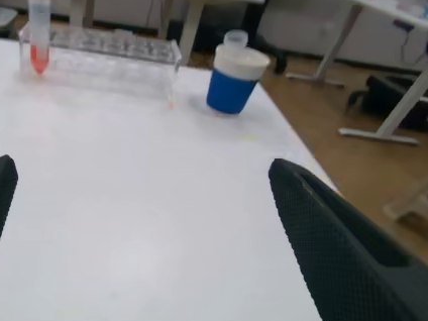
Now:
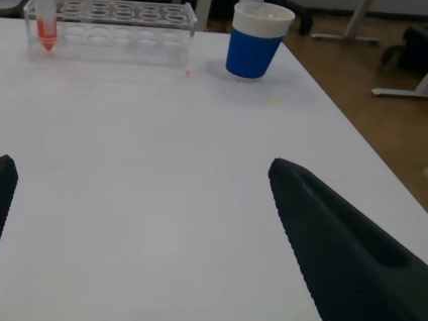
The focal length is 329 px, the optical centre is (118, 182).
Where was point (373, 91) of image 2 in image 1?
[340, 130]
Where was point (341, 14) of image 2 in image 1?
[312, 57]
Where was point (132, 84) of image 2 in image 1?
[118, 111]
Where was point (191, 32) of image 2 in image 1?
[175, 68]
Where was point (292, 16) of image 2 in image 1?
[267, 62]
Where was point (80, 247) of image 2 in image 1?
[62, 266]
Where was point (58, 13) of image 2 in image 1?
[51, 40]
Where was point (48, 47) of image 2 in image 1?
[40, 71]
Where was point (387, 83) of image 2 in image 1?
[351, 124]
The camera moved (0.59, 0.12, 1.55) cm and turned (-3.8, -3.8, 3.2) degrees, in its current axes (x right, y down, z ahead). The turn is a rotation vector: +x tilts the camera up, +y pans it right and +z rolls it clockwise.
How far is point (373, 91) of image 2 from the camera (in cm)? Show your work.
In image 1: (340, 130)
Lens distortion: small
Corrected for the turn = (340, 130) rotated by (3.8, 3.8, -3.2) degrees = (373, 90)
Disparity in y = 90 − 91 = -1 px, too small to triangulate
Depth by eye ≈ 201.4 cm
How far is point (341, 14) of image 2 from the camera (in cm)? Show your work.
In image 1: (312, 57)
Lens distortion: small
Corrected for the turn = (312, 57) rotated by (3.8, 3.8, -3.2) degrees = (341, 13)
Disparity in y = 13 − 14 = -1 px, too small to triangulate
Depth by eye ≈ 318.9 cm
